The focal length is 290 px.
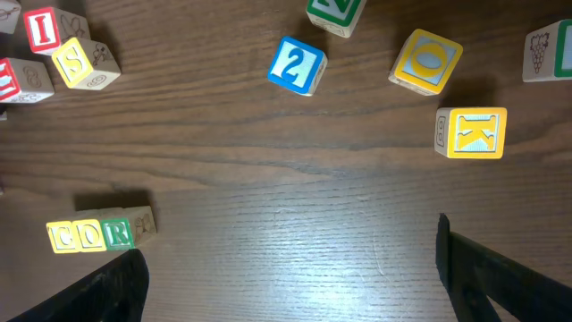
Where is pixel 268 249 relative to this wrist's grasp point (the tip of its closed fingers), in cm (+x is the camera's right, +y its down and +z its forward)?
(-1.2, 4.3, 15.5)

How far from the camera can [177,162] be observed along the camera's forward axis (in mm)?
254

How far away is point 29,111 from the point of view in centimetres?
28.1

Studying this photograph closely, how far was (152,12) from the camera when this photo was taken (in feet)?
0.77

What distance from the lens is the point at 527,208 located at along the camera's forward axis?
199 millimetres

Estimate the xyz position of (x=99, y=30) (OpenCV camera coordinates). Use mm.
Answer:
(-159, -111, 249)

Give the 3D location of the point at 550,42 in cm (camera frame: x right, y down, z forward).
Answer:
(14.7, -6.4, 15.8)

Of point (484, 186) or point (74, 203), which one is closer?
point (484, 186)

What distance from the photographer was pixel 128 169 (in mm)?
267

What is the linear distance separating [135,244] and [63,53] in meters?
0.16

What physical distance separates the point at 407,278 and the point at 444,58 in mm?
163

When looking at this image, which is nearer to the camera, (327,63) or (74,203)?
(327,63)

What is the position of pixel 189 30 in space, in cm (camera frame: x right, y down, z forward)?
(-7.5, -10.3, 23.1)

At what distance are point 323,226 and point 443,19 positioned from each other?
0.17 m

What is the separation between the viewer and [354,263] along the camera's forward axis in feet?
0.77

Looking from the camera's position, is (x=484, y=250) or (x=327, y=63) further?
(x=327, y=63)

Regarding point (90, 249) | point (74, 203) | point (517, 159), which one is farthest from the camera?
point (74, 203)

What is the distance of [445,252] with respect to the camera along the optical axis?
91 millimetres

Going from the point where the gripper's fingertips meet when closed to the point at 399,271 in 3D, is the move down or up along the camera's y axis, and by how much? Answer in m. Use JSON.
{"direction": "down", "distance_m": 0.053}

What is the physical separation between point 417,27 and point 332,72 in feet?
0.21

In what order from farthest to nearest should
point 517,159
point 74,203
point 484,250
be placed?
point 74,203, point 517,159, point 484,250

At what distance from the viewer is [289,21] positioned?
0.21 meters

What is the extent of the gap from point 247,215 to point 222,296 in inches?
3.40

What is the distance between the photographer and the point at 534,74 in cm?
17.3

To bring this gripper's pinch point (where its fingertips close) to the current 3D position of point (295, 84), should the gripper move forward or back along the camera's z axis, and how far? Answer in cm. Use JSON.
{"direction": "forward", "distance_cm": 9.5}

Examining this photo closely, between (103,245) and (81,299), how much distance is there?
21.8 cm

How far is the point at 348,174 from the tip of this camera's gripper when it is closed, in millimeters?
140
